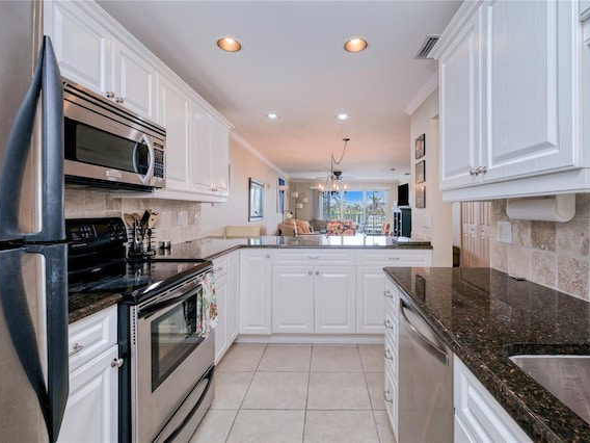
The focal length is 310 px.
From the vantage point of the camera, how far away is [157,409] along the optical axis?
1.35 meters

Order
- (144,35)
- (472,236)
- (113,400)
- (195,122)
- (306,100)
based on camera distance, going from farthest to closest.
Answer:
1. (472,236)
2. (306,100)
3. (195,122)
4. (144,35)
5. (113,400)

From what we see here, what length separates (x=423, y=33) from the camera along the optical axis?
200 cm

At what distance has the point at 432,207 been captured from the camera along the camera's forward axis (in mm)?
3068

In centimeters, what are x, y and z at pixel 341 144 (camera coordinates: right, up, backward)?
(80, 135, -535)

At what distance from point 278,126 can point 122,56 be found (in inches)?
104

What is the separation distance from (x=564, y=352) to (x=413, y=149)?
10.1 ft

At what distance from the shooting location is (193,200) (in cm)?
261

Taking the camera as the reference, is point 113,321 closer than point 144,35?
Yes

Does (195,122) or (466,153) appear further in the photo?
(195,122)

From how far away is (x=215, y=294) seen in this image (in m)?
2.21

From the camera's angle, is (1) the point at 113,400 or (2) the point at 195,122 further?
(2) the point at 195,122

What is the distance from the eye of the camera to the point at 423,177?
3330mm

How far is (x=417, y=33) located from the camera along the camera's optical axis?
2.00m

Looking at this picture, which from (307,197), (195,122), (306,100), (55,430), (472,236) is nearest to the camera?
(55,430)

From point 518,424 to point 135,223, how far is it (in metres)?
2.22

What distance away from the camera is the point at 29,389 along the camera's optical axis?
2.03 feet

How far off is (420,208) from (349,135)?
1.85m

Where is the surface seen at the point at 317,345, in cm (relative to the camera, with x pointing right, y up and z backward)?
(22, -121, -300)

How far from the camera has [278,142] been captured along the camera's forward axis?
17.4ft

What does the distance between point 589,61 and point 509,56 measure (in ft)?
1.04

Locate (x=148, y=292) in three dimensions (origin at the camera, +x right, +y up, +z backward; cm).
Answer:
(-62, -30, -129)

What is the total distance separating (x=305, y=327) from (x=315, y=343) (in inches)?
8.4
